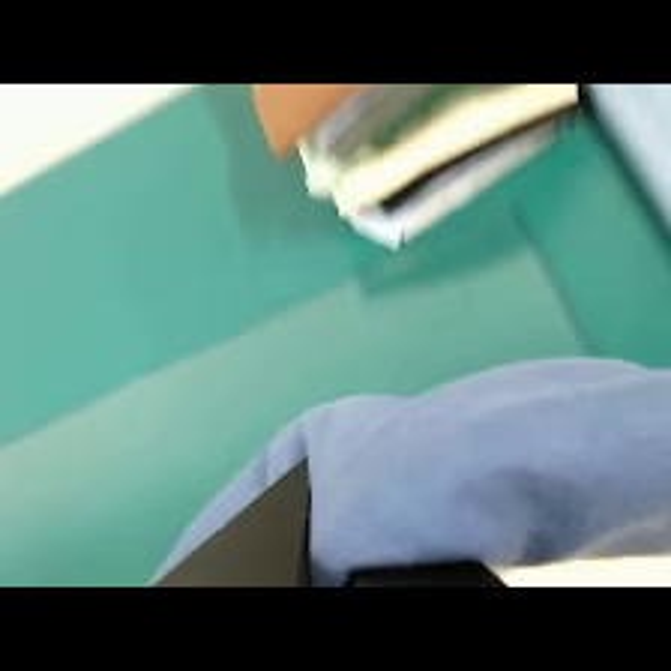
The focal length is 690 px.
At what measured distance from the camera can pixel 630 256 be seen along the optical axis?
51.1 cm

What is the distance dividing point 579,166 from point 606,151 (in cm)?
2.3

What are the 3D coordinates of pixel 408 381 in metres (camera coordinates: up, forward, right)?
(-0.007, 0.525, 0.090)

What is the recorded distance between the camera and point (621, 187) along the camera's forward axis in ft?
1.76

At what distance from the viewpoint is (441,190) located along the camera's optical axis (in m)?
0.57

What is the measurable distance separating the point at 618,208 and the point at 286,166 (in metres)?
0.29

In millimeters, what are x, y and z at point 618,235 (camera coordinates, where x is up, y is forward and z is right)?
(104, 521, 247)

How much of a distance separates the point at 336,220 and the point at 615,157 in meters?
0.23

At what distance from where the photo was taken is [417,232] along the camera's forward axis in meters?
0.58

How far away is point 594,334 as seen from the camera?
19.45 inches

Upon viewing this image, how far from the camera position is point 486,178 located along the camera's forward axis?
0.57 metres

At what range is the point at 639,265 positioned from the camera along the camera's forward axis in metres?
0.51

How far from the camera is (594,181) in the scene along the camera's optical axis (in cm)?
54.6

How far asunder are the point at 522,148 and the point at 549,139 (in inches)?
0.96

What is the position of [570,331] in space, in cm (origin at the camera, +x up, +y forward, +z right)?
(3.1, 50.1, 20.4)

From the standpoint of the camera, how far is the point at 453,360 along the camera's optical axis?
521 mm

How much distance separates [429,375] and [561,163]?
212 mm
